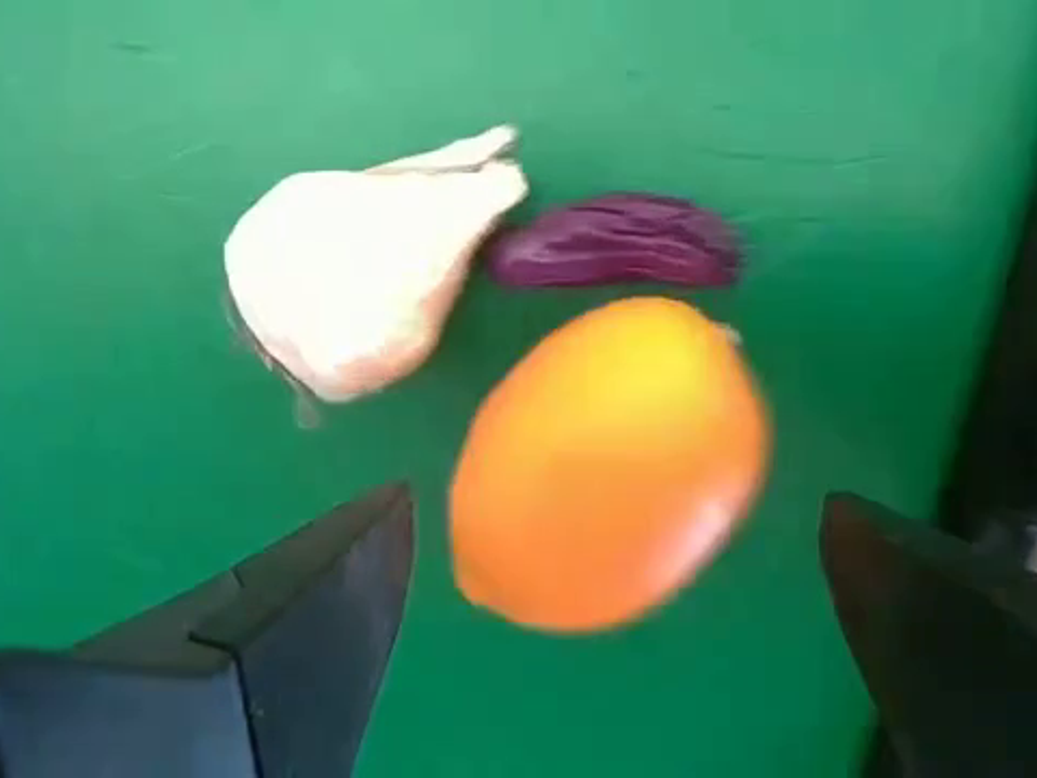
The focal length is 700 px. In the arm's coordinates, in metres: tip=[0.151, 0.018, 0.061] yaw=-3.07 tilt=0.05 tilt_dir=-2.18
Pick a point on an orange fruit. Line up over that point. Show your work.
Orange fruit: pixel (612, 463)
Going straight down, the gripper lands at: (618, 471)
Gap right in the image ≈ -0.001 m
Gap up in the image ≈ 0.002 m
Image right, in the arm's axes = (cos(yaw), sin(yaw)) = (cos(-3.07), sin(-3.07)) = (-0.997, -0.072)
Image up, in the arm's axes = (-sin(yaw), cos(yaw)) = (0.072, -0.997)
Move = gap right · image right + gap up · image up = -0.001 · (-0.997, -0.072) + 0.002 · (0.072, -0.997) = (0.001, -0.002) m
Goal = tip + move = (0.151, 0.018) + (0.001, -0.002) = (0.152, 0.016) m
Length of the move = √(0.001² + (-0.002)²) = 0.002 m
Lined up to begin with (within 0.02 m)? 0.002 < 0.02, so yes
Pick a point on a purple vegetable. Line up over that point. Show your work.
Purple vegetable: pixel (631, 236)
Going straight down, the gripper lands at: (618, 471)
Gap right in the image ≈ 0.007 m
Gap up in the image ≈ 0.037 m
Image right, in the arm's axes = (cos(yaw), sin(yaw)) = (cos(-3.07), sin(-3.07)) = (-0.997, -0.072)
Image up, in the arm's axes = (-sin(yaw), cos(yaw)) = (0.072, -0.997)
Move = gap right · image right + gap up · image up = 0.007 · (-0.997, -0.072) + 0.037 · (0.072, -0.997) = (-0.004, -0.037) m
Goal = tip + move = (0.151, 0.018) + (-0.004, -0.037) = (0.147, -0.019) m
Length of the move = √((-0.004)² + (-0.037)²) = 0.037 m
Lined up to begin with (within 0.02 m)? 0.037 ≥ 0.02, so no
